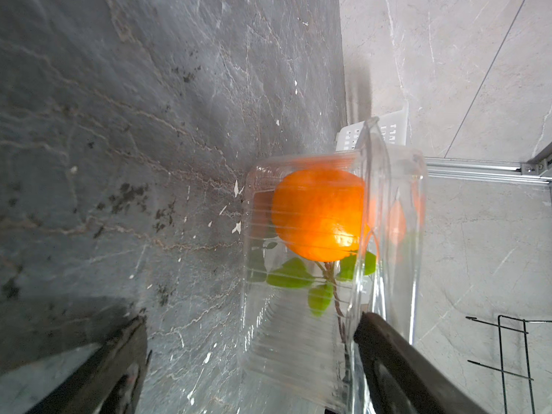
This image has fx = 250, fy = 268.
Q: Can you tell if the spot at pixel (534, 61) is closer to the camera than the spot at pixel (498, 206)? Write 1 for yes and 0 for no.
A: 1
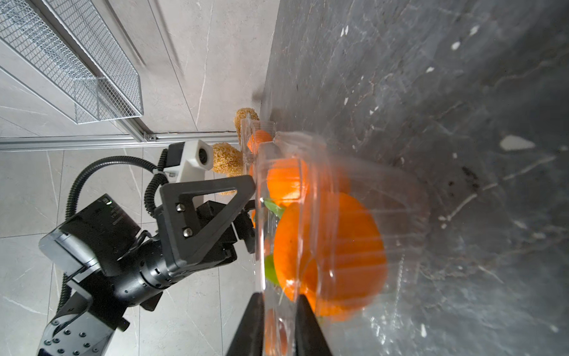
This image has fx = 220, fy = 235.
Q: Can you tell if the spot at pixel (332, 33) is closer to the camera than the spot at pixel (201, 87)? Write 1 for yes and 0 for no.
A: 1
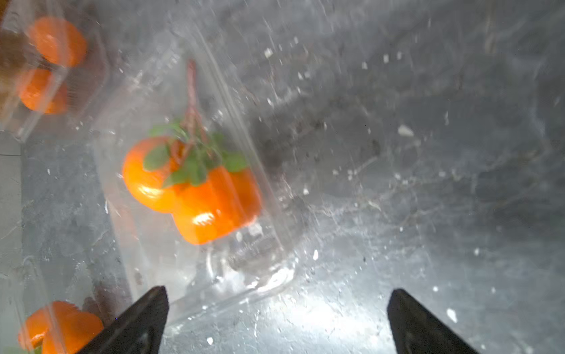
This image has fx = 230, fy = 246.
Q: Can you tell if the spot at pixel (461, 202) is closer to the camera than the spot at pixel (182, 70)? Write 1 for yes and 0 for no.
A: 1
